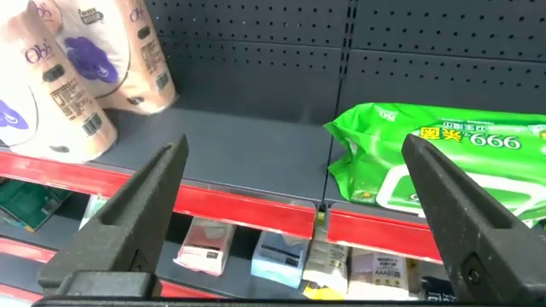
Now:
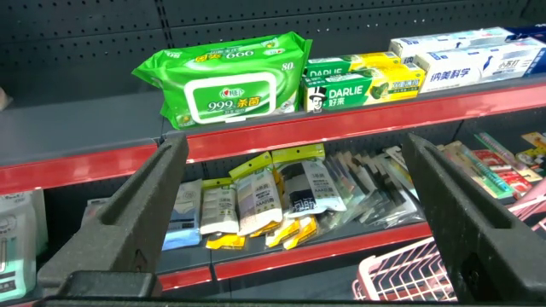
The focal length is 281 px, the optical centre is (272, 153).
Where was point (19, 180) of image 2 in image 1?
hidden
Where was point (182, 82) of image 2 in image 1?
[393, 161]
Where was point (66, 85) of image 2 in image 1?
[226, 93]
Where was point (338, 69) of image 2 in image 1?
out of view
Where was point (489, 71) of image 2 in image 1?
out of view
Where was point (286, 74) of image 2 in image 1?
out of view
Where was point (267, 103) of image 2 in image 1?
hidden
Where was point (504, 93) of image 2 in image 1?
out of view
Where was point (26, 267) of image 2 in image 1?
hidden
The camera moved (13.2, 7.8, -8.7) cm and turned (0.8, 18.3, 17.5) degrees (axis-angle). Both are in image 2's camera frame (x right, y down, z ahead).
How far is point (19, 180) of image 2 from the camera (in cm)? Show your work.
Match in image 1: hidden, so can't triangulate
Estimated depth ≈ 38.2 cm
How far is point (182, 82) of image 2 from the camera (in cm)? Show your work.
Match in image 1: (393, 161)
Lens distortion: small
Without the rotation = (393, 161) rotated by (-0.8, -18.3, -17.5) degrees = (296, 143)
Disparity in x = 296 − 182 = 114 px
Pixels from centre = 296 − 272 = 24 px
Depth = (focal length × move right − pixels from centre × move ahead) / disparity = (281 × 13.2 − 24 × (-8.7)) / 114 = (3709.2 − (-208.8)) / 114 = 3918 / 114 = 34.4 cm
